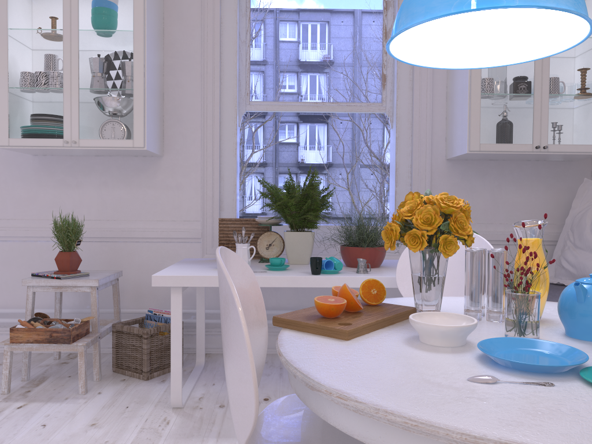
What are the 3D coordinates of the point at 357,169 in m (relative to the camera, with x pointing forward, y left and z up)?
(6.61, -0.79, 0.68)

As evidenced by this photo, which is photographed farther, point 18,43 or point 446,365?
point 18,43

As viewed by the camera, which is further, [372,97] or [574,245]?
[372,97]

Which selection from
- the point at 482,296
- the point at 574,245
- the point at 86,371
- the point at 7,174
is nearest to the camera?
the point at 482,296

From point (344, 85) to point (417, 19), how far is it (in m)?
2.05

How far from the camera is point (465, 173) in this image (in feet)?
10.8

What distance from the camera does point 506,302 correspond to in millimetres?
1176

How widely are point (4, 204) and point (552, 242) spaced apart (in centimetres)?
350

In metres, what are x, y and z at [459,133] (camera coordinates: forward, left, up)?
(3.01, -0.96, 0.52)

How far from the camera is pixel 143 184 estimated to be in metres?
3.24

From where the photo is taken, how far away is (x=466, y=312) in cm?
136

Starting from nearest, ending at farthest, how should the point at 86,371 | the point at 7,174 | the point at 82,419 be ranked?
the point at 82,419 < the point at 86,371 < the point at 7,174

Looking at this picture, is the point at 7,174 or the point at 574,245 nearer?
the point at 574,245

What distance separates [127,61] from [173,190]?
0.82m

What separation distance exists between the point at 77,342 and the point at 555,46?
2.37m

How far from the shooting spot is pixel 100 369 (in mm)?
2715

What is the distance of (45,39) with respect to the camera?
9.24 feet

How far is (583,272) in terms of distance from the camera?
288cm

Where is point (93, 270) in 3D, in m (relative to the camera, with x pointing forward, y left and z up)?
(3.06, 1.21, -0.29)

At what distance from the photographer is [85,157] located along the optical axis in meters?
3.23

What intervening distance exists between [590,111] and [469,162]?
0.71 metres

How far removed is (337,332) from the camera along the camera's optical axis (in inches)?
45.4

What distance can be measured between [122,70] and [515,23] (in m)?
2.04
